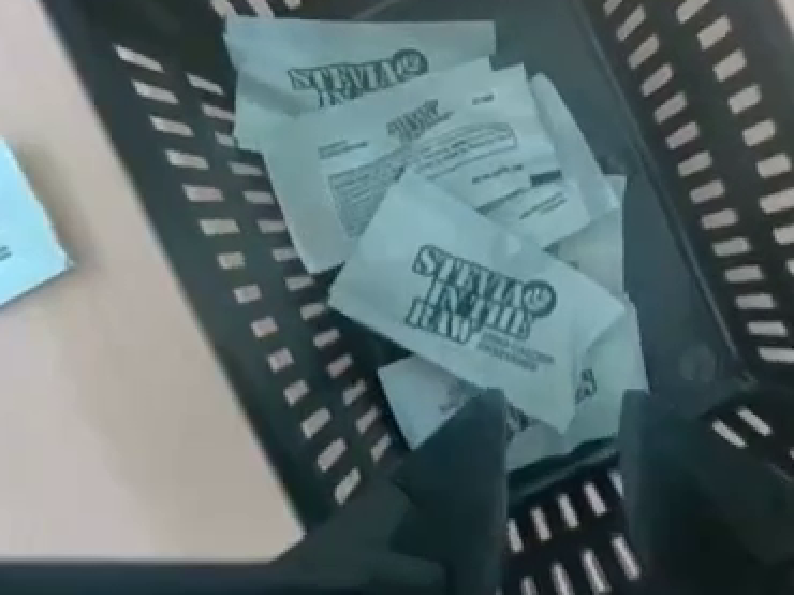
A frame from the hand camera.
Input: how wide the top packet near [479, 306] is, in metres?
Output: 0.035
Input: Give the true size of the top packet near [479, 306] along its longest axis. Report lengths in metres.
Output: 0.061
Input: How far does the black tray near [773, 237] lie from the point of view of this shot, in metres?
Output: 0.143
